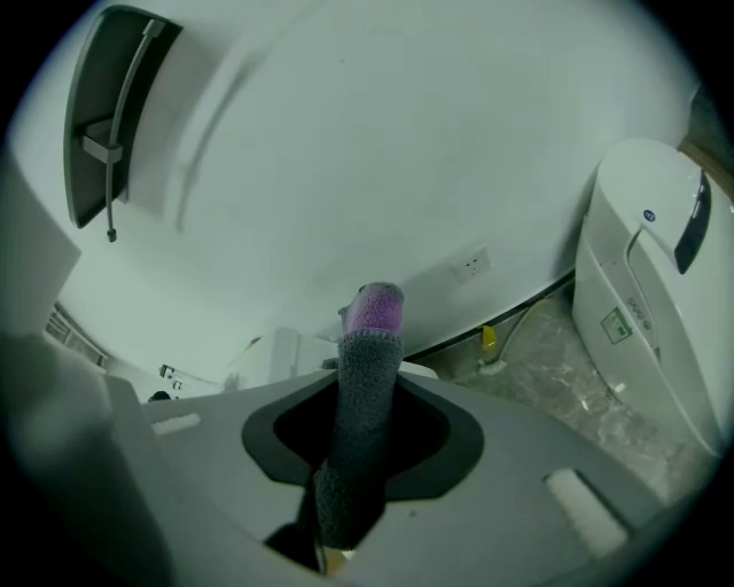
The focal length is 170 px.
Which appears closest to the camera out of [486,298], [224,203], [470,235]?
[224,203]

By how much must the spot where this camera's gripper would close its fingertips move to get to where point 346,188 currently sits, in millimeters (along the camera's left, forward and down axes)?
(21, 103, -181)

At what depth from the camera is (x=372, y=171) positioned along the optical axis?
7.74 inches

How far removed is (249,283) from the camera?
313 mm

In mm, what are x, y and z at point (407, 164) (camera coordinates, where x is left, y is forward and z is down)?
(-50, 193, -155)

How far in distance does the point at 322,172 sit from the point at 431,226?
0.600ft

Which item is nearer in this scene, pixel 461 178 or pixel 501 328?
pixel 461 178

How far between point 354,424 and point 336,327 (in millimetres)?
413

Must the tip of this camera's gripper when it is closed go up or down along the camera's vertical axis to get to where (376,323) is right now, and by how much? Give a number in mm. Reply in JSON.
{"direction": "up", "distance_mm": 31}

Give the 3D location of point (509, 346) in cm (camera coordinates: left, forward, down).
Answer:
(-55.9, 55.4, 24.0)

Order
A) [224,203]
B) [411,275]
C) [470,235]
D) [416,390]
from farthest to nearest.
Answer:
1. [411,275]
2. [470,235]
3. [224,203]
4. [416,390]

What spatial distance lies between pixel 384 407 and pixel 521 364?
0.740m

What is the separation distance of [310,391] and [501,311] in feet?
2.342

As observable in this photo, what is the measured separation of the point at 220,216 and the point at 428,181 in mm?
306

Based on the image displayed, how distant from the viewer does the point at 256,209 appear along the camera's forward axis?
0.687ft

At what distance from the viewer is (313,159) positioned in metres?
0.177

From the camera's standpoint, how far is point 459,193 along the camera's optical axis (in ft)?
0.740

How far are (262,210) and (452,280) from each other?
39.4 cm

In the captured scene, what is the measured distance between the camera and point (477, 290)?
0.425 meters

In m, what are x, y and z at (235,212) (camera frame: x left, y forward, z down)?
(0.193, 0.206, -0.107)

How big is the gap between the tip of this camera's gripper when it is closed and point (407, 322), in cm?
42.3

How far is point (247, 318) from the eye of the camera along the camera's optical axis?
40.0cm

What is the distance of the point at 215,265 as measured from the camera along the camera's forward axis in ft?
0.872

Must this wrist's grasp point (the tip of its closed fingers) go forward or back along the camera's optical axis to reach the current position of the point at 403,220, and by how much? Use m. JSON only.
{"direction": "forward", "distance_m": 0.149}

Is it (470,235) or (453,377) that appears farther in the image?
(453,377)

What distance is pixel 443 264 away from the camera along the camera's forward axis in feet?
1.100

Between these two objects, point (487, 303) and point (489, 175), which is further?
point (487, 303)
